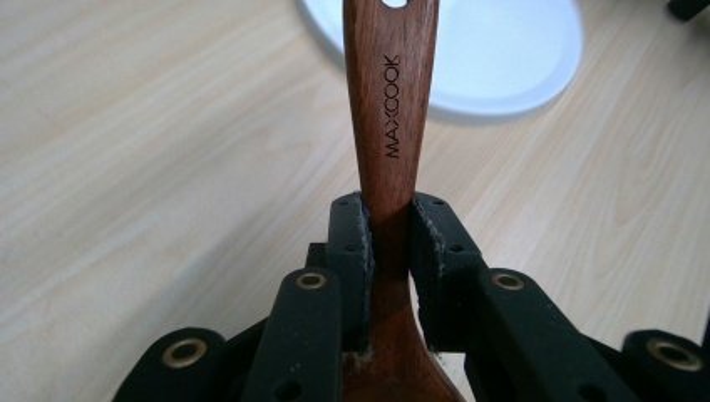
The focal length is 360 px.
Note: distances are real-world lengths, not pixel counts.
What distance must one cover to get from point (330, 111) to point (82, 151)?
0.120m

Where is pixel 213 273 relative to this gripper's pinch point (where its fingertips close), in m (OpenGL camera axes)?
(-0.072, -0.024, -0.046)

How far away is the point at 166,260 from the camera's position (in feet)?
0.516

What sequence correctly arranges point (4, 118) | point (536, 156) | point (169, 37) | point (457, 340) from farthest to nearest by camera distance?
point (536, 156) → point (169, 37) → point (4, 118) → point (457, 340)

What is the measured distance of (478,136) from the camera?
220 mm

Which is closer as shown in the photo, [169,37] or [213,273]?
[213,273]

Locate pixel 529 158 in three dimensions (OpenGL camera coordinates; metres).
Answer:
(0.108, 0.027, -0.224)

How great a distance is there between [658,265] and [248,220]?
24.2 cm

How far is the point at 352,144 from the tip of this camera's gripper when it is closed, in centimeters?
9.4

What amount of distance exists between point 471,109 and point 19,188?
0.224 metres

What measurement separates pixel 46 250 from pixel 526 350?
0.590 feet

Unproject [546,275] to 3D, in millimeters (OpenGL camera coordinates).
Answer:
(105, -41, -198)

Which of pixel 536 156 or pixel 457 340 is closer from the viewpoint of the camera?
pixel 457 340

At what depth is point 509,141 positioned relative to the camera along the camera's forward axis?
225 millimetres

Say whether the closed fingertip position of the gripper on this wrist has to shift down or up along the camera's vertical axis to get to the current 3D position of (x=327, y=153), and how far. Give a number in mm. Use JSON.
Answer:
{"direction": "up", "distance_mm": 33}

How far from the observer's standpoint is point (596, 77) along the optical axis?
266 mm

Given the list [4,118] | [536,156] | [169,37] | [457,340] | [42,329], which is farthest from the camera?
[536,156]

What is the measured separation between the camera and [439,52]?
0.223 m

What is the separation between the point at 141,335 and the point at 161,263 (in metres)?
0.029

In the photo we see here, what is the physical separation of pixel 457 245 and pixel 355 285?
0.023m

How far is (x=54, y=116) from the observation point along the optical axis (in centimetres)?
16.9

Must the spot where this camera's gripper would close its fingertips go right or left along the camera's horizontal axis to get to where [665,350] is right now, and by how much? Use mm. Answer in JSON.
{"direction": "right", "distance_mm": 39}

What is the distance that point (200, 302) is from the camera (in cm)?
15.5

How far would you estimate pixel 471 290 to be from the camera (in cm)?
7.4

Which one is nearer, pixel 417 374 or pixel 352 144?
pixel 417 374

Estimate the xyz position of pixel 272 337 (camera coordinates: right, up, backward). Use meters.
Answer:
(-0.013, -0.021, -0.055)

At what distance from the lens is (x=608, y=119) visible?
25.3 centimetres
